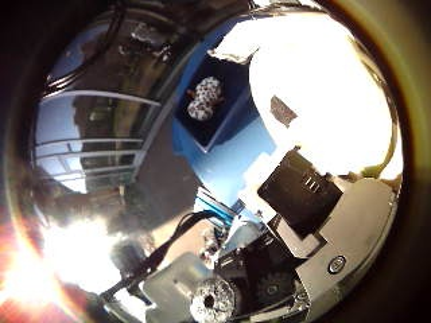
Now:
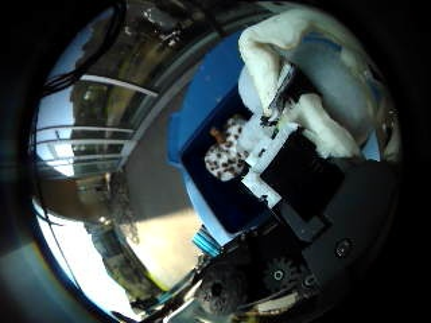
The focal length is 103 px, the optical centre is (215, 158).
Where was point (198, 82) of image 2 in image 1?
[185, 78]
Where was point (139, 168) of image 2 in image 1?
[151, 175]
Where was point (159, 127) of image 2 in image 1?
[165, 133]
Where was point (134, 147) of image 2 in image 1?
[144, 157]
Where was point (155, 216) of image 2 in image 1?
[169, 218]
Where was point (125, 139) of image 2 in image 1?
[136, 149]
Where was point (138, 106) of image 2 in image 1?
[144, 117]
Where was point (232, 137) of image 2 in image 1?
[198, 90]
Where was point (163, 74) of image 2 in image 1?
[162, 86]
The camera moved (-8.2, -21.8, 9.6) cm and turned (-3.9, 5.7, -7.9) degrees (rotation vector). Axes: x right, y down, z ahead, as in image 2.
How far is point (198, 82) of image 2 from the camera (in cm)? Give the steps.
Match in image 1: (185, 78)
Lens distortion: too large to triangulate
Depth by eye ≈ 31.8 cm
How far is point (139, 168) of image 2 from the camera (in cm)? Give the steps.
Match in image 1: (151, 175)
Lens distortion: too large to triangulate
Depth by eye ≈ 223.1 cm
